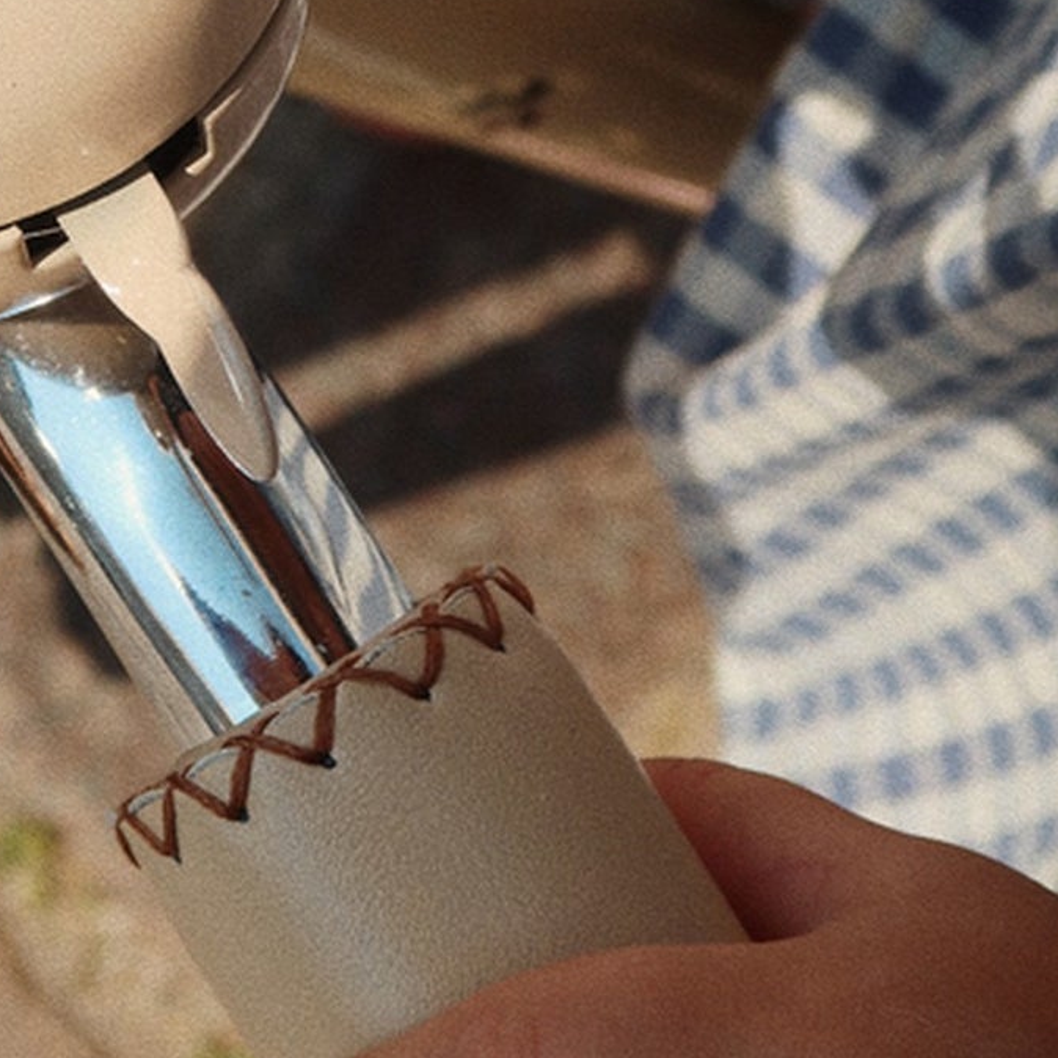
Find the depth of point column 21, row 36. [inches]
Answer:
~9.7 inches
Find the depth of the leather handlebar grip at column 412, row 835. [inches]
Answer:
~10.1 inches
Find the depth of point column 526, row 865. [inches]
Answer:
~10.0 inches
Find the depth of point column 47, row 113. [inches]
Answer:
~9.7 inches
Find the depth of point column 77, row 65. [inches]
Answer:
~9.7 inches
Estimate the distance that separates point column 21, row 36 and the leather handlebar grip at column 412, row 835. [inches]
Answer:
~2.5 inches
